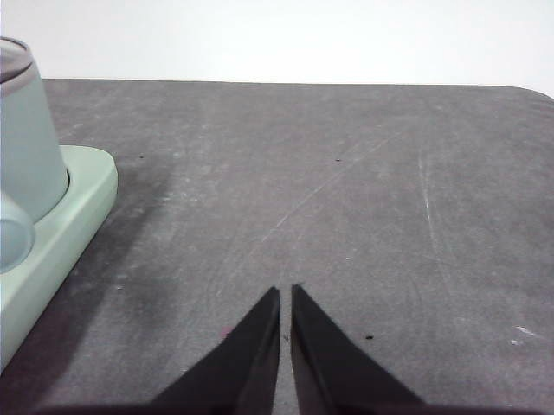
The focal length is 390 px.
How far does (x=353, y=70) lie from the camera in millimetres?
664

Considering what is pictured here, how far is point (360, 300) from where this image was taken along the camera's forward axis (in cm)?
27.3

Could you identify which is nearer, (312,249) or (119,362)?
(119,362)

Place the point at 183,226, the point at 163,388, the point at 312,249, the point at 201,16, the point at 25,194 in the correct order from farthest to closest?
the point at 201,16
the point at 183,226
the point at 312,249
the point at 25,194
the point at 163,388

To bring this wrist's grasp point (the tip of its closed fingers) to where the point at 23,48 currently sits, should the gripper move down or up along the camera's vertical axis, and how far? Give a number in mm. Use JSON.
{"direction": "up", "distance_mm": 132}

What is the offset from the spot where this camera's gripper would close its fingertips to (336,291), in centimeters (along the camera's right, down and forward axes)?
(3.6, 3.2, 15.7)

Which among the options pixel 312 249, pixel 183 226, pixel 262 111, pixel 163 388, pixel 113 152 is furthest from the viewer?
pixel 262 111

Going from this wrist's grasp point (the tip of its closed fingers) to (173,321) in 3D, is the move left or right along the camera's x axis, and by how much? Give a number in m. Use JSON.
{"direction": "left", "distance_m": 0.073}

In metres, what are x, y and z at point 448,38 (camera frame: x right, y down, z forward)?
(0.266, -0.272, 0.634)

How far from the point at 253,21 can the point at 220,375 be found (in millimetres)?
644

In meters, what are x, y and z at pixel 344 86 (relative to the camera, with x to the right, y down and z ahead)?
(0.103, -0.206, 0.671)

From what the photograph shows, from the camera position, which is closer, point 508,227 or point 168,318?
point 168,318

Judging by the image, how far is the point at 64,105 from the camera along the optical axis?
570 mm

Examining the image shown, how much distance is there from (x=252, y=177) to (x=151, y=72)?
384 millimetres

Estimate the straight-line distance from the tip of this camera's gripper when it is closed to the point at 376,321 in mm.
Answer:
156

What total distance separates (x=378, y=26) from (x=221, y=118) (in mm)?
302

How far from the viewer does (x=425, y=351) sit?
24.1cm

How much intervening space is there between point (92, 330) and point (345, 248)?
0.191 m

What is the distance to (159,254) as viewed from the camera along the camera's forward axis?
30.9 centimetres

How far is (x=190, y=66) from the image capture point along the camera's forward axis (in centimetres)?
66.7

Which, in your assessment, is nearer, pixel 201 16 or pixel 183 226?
pixel 183 226

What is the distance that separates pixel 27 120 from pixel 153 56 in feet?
1.567

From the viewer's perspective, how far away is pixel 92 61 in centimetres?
66.7

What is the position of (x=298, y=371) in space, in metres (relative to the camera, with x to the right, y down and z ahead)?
(0.004, 0.045, 0.106)

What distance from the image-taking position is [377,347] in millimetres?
242

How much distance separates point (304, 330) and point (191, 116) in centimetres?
50.0

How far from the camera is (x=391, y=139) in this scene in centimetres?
49.6
